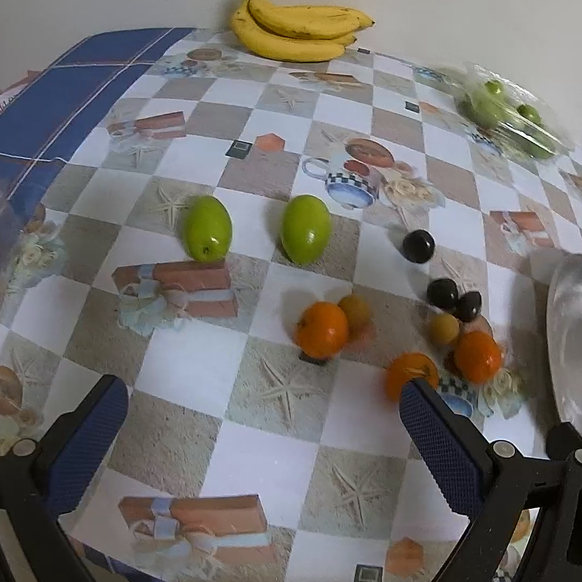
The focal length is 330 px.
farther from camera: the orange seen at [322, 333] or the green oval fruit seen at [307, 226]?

the green oval fruit

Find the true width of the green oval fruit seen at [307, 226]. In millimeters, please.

38 millimeters

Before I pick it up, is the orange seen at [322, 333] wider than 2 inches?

no

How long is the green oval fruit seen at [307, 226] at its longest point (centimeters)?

5 centimeters

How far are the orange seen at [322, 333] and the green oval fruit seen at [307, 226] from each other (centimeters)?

8 centimeters

